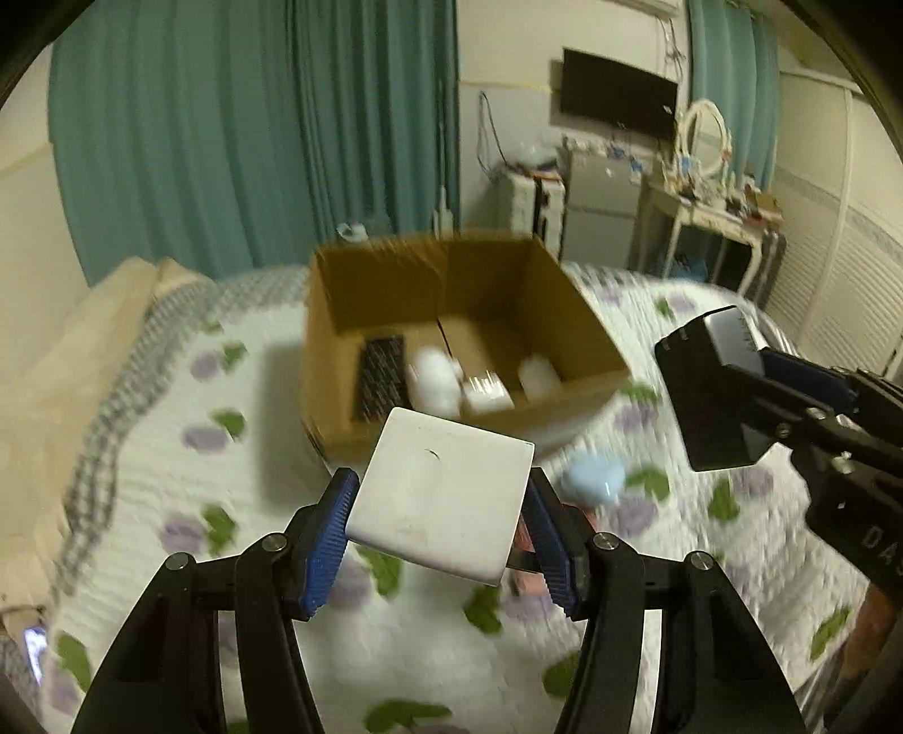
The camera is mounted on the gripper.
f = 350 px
The spot occupied by the open cardboard box seen at (587, 315) is where the small white box seen at (486, 392) needs to end up; what move in the camera's left/right, up/down and forward/back directions gets it there? Right 80 mm, then up 62 mm, then back 36 mm.
depth check: moving the open cardboard box seen at (587, 315) to the white square block seen at (441, 491), does it go closer to the camera or farther from it? Closer.
Quick one: the white square block seen at (441, 491) narrower than 22 mm? No.
In the picture, is the white square block seen at (441, 491) further left or further right than the open cardboard box seen at (587, 315)? Left.
If the robot picked up the open cardboard box seen at (587, 315), which way would it have to carry it in the image to reach the white square block seen at (441, 491), down or up? Down.
